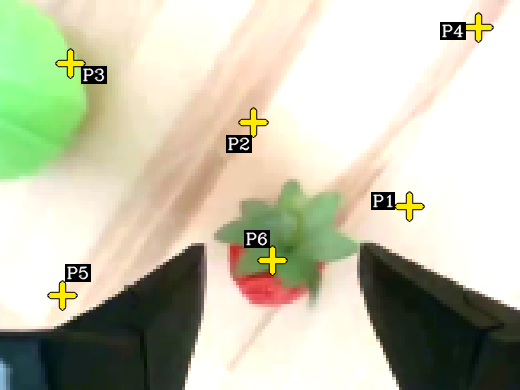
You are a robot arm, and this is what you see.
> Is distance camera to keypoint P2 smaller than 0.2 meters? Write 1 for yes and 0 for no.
1
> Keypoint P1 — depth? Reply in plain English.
Looks like 0.132 meters.
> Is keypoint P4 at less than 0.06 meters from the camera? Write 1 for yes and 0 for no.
0
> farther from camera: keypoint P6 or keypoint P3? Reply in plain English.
Keypoint P6, I'd say.
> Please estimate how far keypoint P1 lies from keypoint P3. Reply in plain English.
That's roughly 0.121 meters.
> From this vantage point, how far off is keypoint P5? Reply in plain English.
It's about 0.130 meters away.
